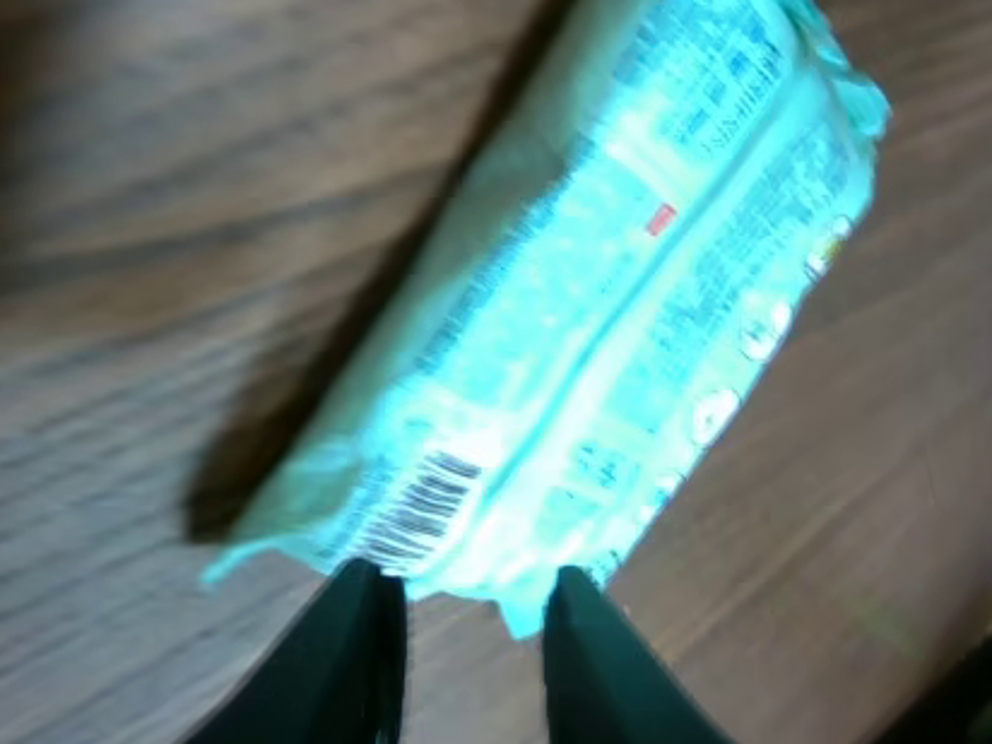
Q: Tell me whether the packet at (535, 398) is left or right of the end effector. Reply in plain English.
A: To grasp the packet at (535, 398), the jaws have to slide right.
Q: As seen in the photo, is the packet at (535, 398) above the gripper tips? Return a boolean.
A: True.
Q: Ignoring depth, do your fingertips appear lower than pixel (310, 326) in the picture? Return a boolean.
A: True.
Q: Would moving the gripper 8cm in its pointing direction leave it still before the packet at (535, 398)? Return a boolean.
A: False
